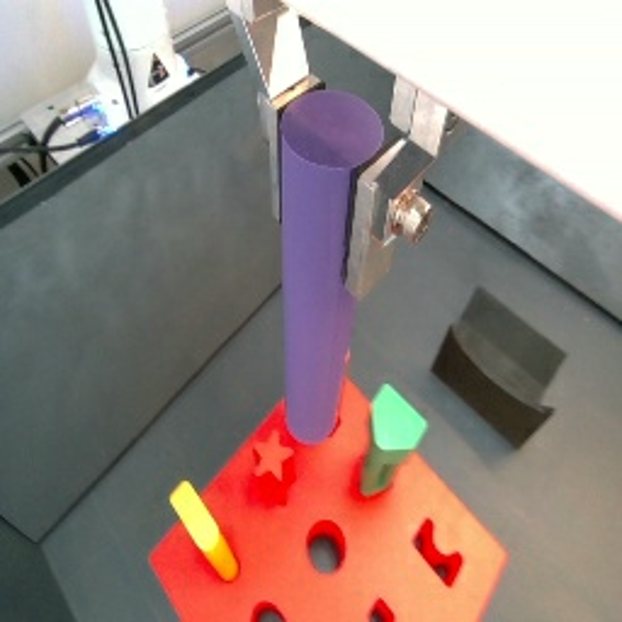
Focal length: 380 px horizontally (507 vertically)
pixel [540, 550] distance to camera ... 39.3 centimeters
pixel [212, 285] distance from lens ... 47.9 centimeters
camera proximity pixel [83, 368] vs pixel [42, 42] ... pixel [83, 368]
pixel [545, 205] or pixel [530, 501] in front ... pixel [530, 501]
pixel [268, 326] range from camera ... 51.0 centimeters
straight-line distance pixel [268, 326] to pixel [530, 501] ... 34.3 centimeters
